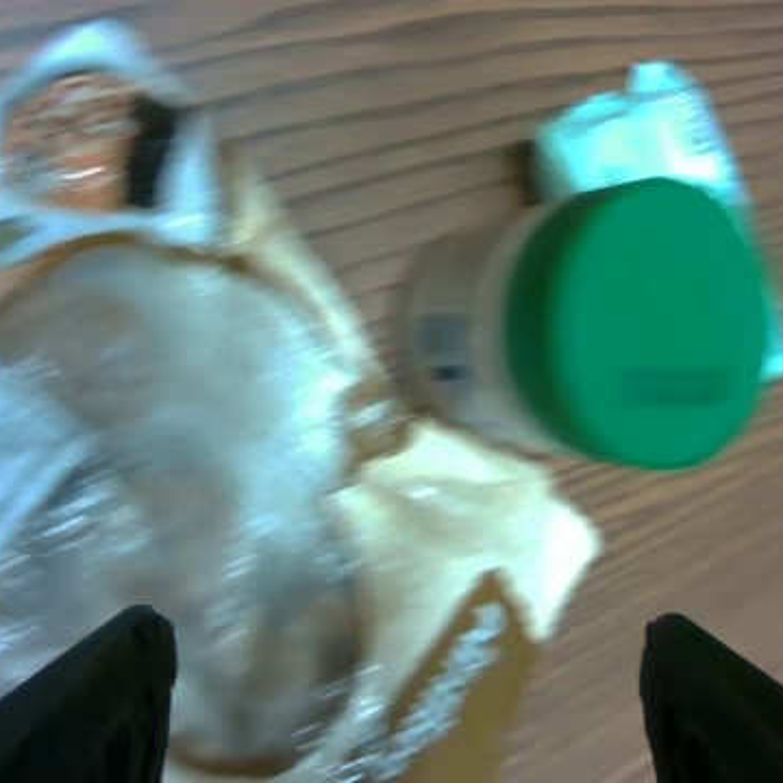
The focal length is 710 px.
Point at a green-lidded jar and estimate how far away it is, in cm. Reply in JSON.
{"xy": [592, 316], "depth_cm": 14.6}
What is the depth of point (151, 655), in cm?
8.4
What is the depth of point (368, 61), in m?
0.207
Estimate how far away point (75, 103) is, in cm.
17.5
